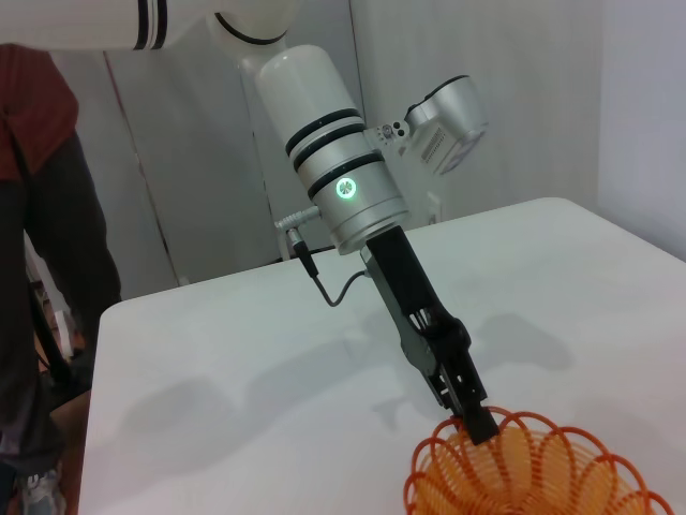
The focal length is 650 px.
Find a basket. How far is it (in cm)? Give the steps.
Pixel: (541, 467)
Opposite edges: (413, 461), (627, 461)
Span in pixels = 627 - 413 = 214 px
Physical span ≈ 13.1 cm
Distance = focal length · physical span / span in pixels = 650 · 13.1 / 214 = 39.8 cm
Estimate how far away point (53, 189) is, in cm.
129.4
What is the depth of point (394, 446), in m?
0.494
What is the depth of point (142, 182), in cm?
206.6
